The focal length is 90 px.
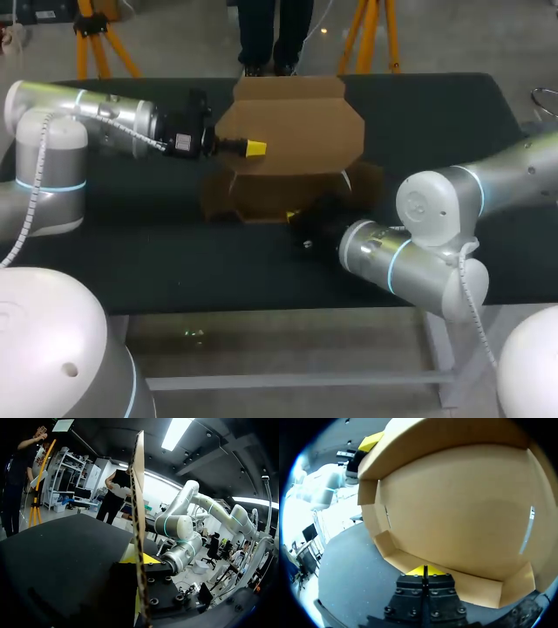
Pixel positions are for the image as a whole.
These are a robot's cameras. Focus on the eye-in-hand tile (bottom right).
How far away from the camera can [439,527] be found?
0.098 m

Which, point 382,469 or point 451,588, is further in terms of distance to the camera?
point 382,469

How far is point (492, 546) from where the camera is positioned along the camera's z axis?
68 millimetres

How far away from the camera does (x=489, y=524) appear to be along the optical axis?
0.211 ft

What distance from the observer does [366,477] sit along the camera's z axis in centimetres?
10.0

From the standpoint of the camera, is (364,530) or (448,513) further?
(364,530)

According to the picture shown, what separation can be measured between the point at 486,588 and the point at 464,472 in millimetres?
117

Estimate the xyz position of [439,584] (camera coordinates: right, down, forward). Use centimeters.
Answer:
(1.3, 4.7, 6.8)

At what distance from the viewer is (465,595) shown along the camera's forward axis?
0.229ft

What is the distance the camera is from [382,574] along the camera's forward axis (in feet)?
0.381

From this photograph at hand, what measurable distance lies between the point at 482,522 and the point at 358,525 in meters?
0.632

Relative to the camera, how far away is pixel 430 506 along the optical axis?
0.312 ft

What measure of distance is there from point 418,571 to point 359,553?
0.175 metres

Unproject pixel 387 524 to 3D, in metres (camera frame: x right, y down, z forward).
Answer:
(-0.074, -0.011, 0.168)

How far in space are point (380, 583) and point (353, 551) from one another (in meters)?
0.151

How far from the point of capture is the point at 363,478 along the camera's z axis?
0.322 ft

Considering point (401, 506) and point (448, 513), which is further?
point (401, 506)
